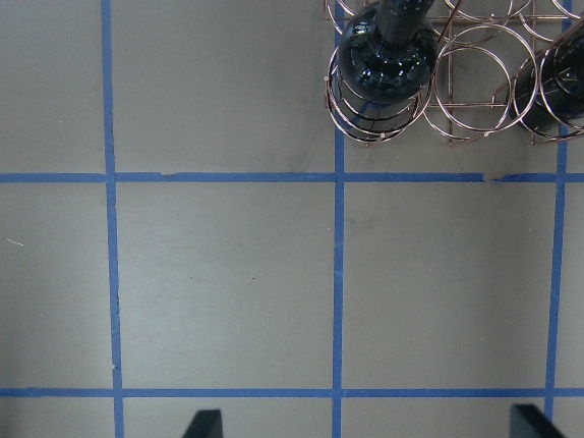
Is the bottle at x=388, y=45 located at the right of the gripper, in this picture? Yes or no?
yes
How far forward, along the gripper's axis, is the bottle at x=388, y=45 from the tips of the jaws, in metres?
0.170
